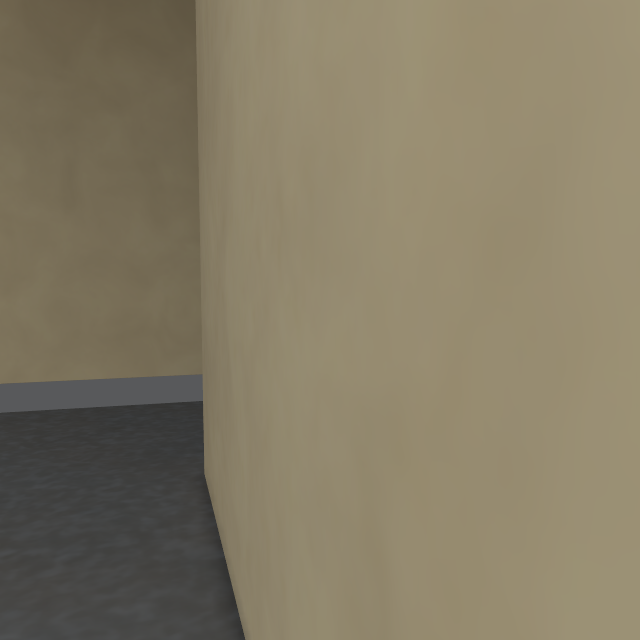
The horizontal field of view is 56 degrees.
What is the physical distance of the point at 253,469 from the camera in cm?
86.6

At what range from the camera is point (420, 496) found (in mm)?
311

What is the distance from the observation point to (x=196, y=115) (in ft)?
11.753

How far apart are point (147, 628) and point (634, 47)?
1127 mm

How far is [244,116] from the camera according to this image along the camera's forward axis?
0.870 meters

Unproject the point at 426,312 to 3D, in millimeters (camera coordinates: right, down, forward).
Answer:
(53, -4, 299)

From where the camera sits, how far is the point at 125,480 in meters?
1.784

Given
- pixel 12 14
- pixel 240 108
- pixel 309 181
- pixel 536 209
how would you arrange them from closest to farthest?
pixel 536 209, pixel 309 181, pixel 240 108, pixel 12 14

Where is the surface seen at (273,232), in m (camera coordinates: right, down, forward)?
(-0.053, -0.099, 0.678)

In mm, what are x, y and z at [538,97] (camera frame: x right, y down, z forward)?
(76, -77, 208)

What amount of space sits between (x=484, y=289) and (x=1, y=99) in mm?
3758

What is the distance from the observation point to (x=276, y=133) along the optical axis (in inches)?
25.54

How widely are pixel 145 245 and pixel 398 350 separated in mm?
3430

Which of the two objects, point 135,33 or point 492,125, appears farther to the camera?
point 135,33

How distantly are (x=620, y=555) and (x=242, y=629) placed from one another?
99.6cm

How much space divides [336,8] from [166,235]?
10.831 ft

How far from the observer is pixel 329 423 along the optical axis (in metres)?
0.474

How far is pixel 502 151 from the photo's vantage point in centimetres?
23.1

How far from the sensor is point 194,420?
2.521 meters

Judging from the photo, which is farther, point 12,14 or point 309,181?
point 12,14

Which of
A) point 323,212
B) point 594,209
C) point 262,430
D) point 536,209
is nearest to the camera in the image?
point 594,209

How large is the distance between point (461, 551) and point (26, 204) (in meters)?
3.626

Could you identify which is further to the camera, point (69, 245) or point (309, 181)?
point (69, 245)
